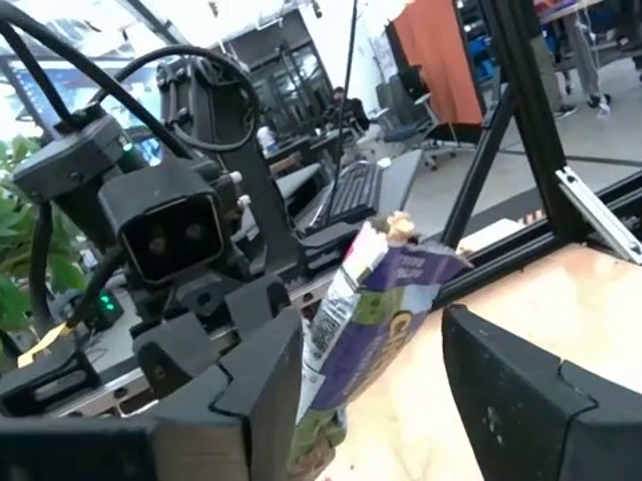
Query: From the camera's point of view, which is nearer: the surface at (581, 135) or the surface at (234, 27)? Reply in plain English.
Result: the surface at (581, 135)
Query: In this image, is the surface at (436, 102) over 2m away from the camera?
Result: yes
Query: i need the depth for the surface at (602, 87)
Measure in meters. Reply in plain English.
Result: The depth is 3.95m.
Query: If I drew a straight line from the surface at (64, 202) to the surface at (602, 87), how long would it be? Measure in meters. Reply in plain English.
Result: Somewhere around 4.84m.
